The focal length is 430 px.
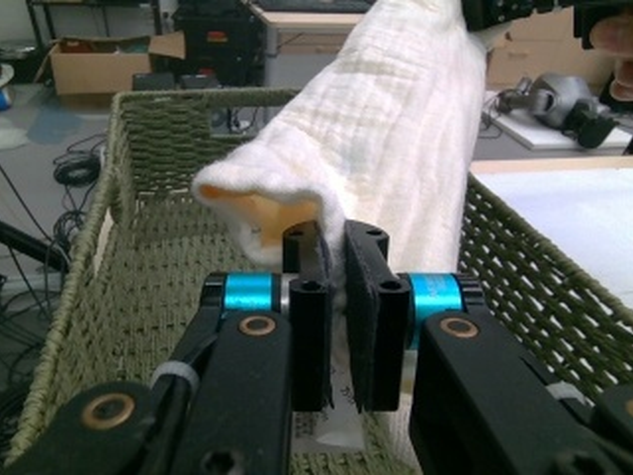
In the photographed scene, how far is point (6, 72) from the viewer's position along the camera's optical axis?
2.314 m

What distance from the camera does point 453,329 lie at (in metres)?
0.071

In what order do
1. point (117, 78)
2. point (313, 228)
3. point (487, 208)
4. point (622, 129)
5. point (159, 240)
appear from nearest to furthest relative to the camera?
1. point (313, 228)
2. point (487, 208)
3. point (159, 240)
4. point (117, 78)
5. point (622, 129)

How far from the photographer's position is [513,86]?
2980mm

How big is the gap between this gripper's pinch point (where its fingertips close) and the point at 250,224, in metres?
0.044

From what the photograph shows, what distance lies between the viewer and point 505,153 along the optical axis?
90.18 inches

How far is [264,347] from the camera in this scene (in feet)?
0.212

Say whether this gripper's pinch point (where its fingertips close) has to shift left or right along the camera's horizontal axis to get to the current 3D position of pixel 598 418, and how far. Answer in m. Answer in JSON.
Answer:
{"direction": "right", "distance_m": 0.033}

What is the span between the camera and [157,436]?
2.03 inches

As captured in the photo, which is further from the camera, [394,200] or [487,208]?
[487,208]

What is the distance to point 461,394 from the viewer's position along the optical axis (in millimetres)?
58

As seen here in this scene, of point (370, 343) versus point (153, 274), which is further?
point (153, 274)

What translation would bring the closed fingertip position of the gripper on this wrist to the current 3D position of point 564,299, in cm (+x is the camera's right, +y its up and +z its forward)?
(13.2, -2.6, 12.7)

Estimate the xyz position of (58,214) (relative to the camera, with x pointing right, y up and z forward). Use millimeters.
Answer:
(-971, 86, 1550)

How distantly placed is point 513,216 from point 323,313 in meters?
0.228

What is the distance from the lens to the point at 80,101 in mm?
2328

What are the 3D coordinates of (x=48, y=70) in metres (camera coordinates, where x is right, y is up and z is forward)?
(-1.639, 1.024, 2.509)

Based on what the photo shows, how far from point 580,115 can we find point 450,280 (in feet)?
9.026

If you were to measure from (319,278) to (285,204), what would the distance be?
0.056m

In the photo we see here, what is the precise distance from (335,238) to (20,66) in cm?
317.2

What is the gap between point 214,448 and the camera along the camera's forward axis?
4.6 cm

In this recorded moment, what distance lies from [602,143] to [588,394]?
2559 millimetres

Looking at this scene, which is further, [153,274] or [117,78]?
[117,78]

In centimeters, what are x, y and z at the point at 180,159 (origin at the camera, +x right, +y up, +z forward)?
(-14.3, 8.2, 44.5)

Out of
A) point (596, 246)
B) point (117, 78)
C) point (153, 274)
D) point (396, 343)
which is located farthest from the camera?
point (117, 78)

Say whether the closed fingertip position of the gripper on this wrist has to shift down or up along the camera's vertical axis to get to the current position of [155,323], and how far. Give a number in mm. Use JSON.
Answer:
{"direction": "down", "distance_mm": 59}

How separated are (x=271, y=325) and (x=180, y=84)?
1968 mm
